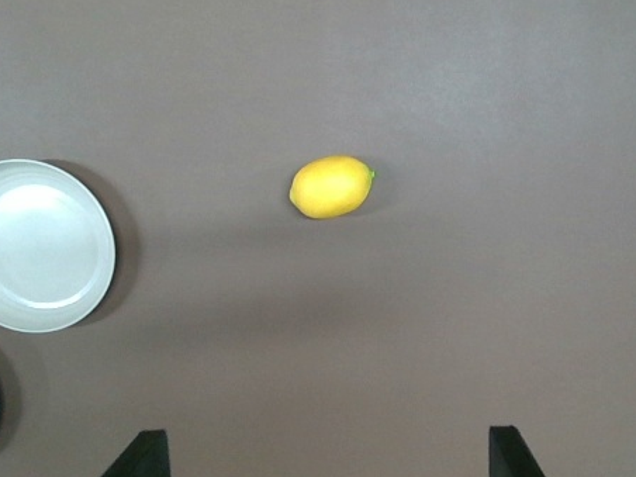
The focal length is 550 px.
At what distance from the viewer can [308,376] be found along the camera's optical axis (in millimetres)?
653

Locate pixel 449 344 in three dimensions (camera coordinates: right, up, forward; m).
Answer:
(0.154, -0.124, 0.627)

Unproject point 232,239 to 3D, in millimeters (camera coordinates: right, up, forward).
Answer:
(-96, -2, 635)

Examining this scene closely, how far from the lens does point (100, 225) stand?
2.089 feet

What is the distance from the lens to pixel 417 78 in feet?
1.904

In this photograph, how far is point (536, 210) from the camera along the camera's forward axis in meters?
0.590

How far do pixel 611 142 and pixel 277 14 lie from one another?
1.271ft

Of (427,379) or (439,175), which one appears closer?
(439,175)

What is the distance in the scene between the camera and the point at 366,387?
2.126ft

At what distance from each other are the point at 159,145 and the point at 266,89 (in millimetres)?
136

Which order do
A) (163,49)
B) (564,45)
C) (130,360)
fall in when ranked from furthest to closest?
(130,360)
(163,49)
(564,45)

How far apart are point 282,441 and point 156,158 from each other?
1.205 feet

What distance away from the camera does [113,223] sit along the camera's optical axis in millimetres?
647

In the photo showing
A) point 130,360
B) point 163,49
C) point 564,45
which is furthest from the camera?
point 130,360

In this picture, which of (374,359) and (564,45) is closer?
(564,45)

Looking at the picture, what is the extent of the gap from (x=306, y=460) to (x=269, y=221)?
0.299 metres

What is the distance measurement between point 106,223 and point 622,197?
0.578m

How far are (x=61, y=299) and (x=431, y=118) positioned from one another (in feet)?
1.554

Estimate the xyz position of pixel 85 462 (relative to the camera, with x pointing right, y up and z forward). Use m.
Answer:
(-0.290, -0.280, 0.705)

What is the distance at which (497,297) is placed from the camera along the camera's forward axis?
611 mm

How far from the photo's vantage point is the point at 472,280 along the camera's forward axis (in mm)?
612

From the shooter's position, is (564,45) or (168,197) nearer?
(564,45)

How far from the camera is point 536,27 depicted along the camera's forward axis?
55.7 centimetres
